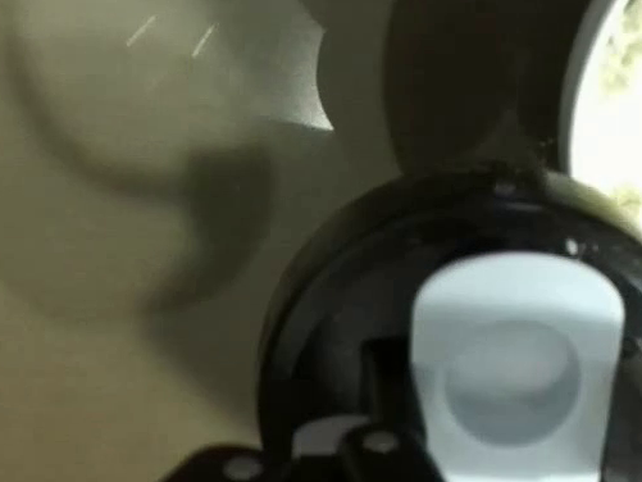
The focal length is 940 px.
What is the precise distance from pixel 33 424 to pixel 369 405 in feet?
0.920

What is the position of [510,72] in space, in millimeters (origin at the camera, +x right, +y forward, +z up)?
(65, 326, 57)

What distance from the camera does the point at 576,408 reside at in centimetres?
16.0

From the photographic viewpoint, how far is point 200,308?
0.367 meters

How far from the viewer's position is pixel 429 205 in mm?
168

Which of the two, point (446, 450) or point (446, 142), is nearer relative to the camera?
point (446, 450)

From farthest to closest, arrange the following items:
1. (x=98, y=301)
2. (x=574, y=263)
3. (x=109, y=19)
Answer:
(x=98, y=301) → (x=109, y=19) → (x=574, y=263)

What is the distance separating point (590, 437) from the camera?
0.161 meters

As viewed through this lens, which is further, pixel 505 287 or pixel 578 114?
pixel 578 114

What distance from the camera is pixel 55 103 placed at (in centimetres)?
33.8

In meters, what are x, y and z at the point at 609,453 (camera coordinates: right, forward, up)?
(0.051, 0.164, -0.038)

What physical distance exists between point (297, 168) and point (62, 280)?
10.3cm

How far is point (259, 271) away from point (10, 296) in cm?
9.8

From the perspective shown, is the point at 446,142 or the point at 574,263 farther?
the point at 446,142

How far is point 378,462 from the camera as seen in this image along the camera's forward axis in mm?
119

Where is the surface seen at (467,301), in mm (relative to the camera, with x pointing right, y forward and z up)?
(25, 158, -10)

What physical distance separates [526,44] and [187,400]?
19.1 cm

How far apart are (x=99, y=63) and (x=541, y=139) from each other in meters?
0.157

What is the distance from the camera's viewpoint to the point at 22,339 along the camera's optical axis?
1.233ft

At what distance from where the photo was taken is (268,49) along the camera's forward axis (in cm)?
32.7

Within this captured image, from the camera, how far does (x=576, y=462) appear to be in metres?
0.162

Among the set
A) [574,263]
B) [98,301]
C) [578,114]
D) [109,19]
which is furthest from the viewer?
[98,301]

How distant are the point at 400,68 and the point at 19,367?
193 millimetres
